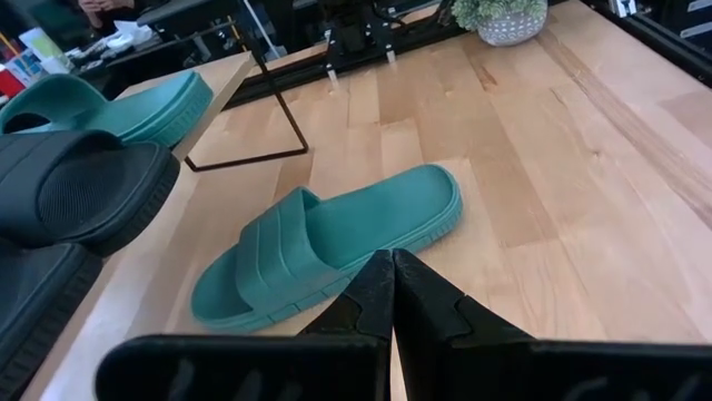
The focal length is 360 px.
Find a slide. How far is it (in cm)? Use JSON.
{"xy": [324, 238], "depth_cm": 34.6}
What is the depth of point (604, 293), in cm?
25.2
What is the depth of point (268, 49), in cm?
97.9
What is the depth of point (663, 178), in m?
0.30
